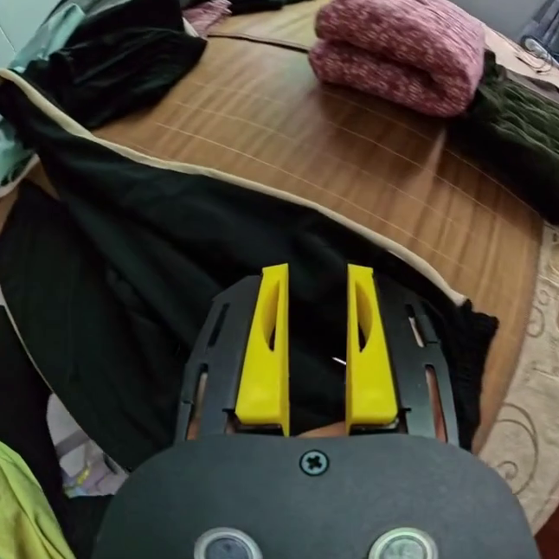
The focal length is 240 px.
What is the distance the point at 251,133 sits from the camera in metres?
0.329

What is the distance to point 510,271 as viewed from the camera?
238 millimetres

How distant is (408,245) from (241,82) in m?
0.401

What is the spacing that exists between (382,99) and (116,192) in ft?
1.456

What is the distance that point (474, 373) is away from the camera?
0.204m

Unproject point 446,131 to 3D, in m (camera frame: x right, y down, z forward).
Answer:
(0.256, -0.240, 0.283)

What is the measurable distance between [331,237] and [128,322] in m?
0.281

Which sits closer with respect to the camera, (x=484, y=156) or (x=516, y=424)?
(x=516, y=424)

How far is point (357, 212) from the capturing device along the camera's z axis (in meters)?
0.283

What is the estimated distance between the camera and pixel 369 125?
30.3cm

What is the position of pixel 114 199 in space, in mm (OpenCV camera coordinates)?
(-255, -119, 317)

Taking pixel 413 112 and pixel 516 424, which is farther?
pixel 413 112

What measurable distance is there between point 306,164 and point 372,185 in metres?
0.093

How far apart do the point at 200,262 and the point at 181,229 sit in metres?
0.049

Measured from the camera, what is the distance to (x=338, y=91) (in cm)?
32.2

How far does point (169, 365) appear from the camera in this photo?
27.1 centimetres

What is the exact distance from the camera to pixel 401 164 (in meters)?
0.286

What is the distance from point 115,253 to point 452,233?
464mm

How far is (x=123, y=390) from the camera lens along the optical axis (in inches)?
10.98

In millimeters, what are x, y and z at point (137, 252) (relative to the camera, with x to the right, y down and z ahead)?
(-194, -36, 301)
